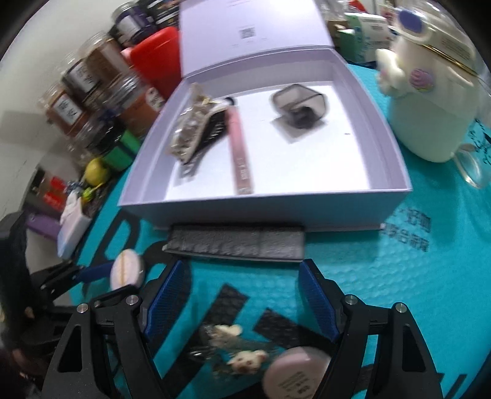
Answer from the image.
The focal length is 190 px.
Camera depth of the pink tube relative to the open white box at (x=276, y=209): farther.
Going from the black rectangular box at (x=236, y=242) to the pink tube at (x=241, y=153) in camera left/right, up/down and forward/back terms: 0.1 in to the right, 3.1 in up and 1.6 in forward.
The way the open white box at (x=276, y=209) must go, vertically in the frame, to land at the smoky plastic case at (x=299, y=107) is up.
